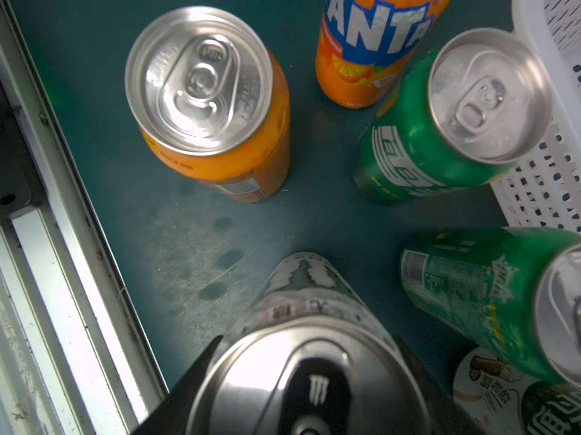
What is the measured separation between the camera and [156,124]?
97 mm

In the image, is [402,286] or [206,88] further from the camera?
[402,286]

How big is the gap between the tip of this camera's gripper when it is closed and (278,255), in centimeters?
11.5

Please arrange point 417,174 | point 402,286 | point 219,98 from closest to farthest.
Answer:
point 219,98, point 417,174, point 402,286

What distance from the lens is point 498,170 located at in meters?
0.103

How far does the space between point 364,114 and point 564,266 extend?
0.167 meters

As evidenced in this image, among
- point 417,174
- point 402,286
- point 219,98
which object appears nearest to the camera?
point 219,98

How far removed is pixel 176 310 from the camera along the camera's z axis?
0.672 ft

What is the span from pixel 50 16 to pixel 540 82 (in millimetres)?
352

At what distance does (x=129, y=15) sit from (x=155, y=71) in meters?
0.186

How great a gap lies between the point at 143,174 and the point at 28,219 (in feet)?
0.298

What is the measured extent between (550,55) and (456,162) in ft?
0.231

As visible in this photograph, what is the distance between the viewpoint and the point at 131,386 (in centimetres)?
19.5

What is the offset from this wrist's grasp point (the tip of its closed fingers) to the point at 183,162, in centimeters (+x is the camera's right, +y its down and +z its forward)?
(-4.9, -7.0, 0.6)

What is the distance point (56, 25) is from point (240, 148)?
9.73 inches

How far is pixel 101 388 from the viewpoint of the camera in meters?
0.195

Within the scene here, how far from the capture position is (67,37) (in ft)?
0.703

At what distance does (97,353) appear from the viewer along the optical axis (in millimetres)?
197

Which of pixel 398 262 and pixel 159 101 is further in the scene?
pixel 398 262

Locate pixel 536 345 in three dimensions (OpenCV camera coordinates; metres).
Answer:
(0.100, 0.048, 0.095)

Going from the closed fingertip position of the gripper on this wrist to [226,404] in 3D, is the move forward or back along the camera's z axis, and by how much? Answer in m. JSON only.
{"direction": "back", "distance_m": 0.039}

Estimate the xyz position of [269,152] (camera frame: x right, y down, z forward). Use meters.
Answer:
(-0.009, -0.028, 0.110)

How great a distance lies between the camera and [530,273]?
97 millimetres

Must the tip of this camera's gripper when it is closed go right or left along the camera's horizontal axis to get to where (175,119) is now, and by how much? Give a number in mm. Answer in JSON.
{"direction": "left", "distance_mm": 49}

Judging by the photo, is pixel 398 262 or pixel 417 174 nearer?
pixel 417 174

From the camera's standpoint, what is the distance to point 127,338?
0.200m

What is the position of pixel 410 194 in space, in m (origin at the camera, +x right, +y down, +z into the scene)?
(0.075, -0.014, 0.149)
